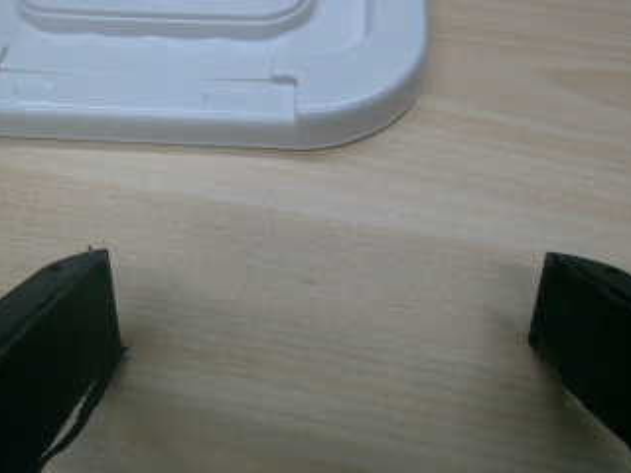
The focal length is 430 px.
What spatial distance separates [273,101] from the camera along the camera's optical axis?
0.380 feet

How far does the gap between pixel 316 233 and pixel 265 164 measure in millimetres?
26

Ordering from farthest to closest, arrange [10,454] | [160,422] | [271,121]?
1. [271,121]
2. [160,422]
3. [10,454]

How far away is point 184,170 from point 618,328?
0.101 m

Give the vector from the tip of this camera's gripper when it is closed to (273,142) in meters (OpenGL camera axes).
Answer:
(-0.013, 0.032, -0.006)

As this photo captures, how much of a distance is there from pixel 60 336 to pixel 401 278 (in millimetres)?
74

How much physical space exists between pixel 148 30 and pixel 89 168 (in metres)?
0.049

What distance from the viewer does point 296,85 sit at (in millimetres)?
118

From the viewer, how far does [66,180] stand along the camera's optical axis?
11.3 centimetres

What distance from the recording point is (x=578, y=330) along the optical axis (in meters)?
0.076

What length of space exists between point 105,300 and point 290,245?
4.7cm

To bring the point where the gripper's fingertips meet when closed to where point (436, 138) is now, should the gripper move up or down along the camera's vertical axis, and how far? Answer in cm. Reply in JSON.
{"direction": "up", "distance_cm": 3.5}

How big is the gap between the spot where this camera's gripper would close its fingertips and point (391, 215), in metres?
0.022

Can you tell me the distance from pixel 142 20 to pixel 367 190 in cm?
8.6

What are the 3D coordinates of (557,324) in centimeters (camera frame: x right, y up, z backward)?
(4.4, -1.6, -8.1)

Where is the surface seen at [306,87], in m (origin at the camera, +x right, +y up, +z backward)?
(-0.003, 0.041, -0.117)

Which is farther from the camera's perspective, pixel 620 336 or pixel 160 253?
pixel 160 253

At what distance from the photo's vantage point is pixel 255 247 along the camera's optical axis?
108mm

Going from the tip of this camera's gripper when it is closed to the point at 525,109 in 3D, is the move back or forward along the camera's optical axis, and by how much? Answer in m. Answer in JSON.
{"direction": "forward", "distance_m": 0.022}

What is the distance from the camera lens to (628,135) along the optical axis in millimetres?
132

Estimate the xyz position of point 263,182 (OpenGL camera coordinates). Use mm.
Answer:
(-14, 15, -116)

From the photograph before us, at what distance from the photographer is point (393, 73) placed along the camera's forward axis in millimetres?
121

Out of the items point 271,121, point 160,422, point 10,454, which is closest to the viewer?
point 10,454

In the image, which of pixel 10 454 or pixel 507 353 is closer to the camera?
pixel 10 454

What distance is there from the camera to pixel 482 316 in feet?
0.339

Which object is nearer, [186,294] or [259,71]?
[186,294]

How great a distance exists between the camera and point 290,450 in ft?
0.287
